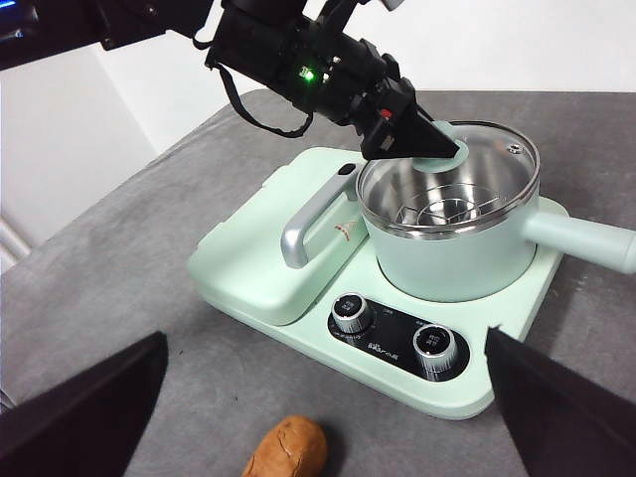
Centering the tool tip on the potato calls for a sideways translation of 31 mm left.
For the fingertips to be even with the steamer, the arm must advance 230 mm.
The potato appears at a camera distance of 356 mm.
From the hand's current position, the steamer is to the right.
